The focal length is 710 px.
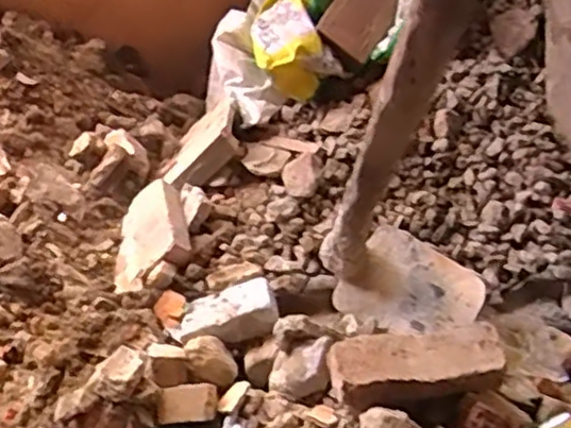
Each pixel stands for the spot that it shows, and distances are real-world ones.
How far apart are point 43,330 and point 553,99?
2.785 ft

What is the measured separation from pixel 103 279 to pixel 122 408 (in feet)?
0.943

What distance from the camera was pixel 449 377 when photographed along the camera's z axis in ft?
2.762

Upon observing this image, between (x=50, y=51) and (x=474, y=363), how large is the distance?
1.036 metres

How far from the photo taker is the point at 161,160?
1332 millimetres

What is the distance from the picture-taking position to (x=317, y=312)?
102.5 centimetres

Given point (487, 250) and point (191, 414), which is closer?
point (191, 414)

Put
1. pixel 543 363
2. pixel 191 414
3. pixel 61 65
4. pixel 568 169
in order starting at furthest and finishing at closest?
pixel 61 65 → pixel 568 169 → pixel 543 363 → pixel 191 414

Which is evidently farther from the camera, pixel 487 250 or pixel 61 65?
pixel 61 65

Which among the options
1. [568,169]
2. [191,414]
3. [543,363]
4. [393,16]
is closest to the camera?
[191,414]

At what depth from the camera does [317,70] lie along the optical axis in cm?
120.6

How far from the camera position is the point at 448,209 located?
110.8cm

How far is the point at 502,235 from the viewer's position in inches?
42.43

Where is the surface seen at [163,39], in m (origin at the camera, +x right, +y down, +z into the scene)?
(-0.286, -0.407, 1.651)

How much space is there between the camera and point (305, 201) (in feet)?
3.649

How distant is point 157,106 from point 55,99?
0.757 feet

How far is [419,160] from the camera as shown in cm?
113.7

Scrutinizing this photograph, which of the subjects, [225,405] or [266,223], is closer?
[225,405]

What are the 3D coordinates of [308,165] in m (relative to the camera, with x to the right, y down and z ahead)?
(0.037, -0.078, 1.138)

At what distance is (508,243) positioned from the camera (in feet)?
3.508

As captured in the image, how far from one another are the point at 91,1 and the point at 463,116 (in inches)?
36.71

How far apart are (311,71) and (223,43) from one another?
0.590 ft

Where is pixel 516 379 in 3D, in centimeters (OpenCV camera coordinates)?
(30.8, 22.2, 95.3)
